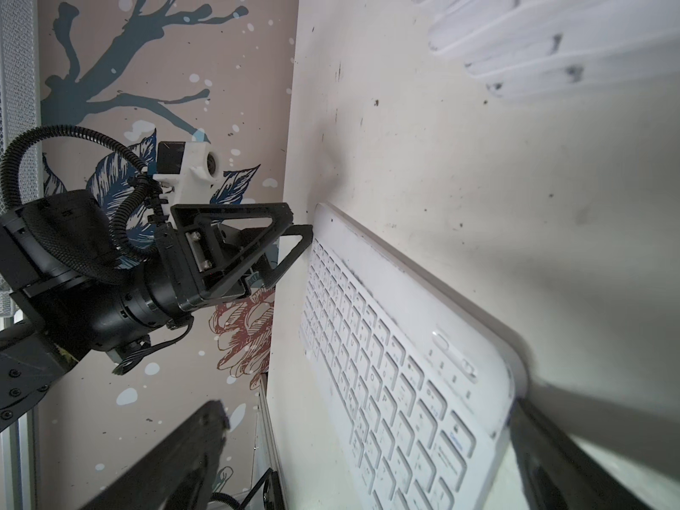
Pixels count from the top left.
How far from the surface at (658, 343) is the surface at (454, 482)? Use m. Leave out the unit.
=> 0.088
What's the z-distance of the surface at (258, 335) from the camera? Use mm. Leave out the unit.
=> 628
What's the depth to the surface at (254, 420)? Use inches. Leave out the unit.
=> 26.4
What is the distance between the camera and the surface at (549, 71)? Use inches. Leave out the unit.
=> 3.1
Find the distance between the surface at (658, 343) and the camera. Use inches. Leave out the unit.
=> 2.4
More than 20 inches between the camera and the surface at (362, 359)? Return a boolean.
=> false
